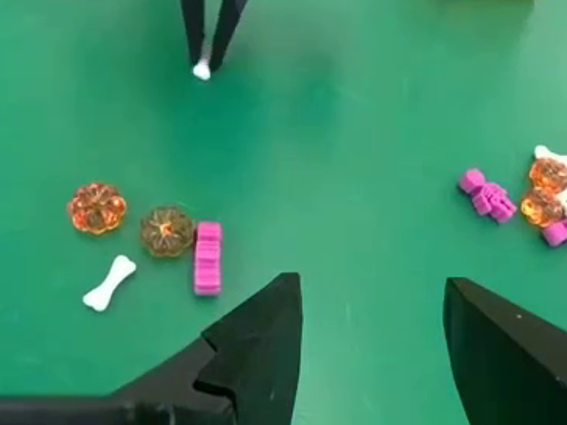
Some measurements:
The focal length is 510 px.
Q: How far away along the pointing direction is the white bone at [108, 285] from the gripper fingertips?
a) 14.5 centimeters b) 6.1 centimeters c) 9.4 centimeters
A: c) 9.4 centimeters
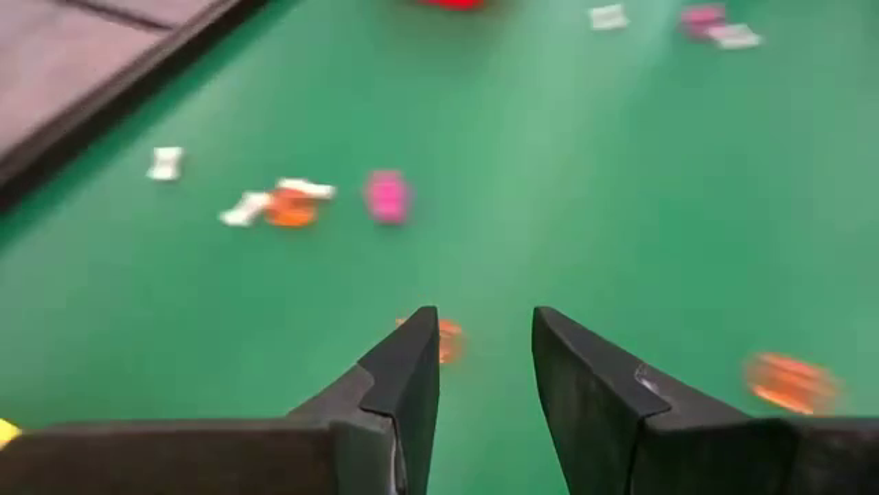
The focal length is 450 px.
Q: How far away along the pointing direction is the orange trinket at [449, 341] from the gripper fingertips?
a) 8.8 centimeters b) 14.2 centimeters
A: a) 8.8 centimeters
